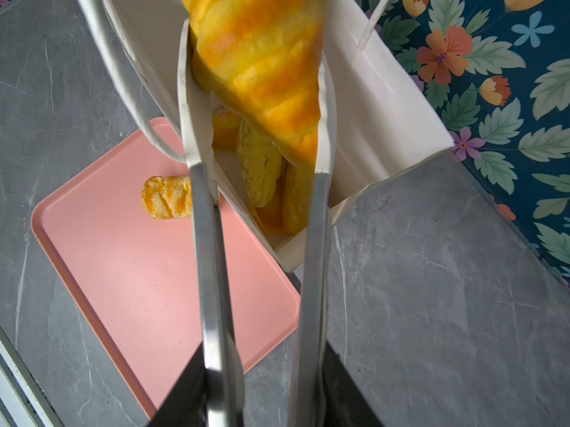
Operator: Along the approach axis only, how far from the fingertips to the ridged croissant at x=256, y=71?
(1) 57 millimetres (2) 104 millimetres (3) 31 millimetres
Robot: 1
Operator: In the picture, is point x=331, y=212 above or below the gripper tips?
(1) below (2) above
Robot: 2
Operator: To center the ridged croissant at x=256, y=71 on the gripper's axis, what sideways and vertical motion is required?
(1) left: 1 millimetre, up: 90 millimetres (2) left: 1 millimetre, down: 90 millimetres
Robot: 1
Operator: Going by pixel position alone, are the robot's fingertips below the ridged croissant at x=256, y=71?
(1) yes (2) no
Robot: 1
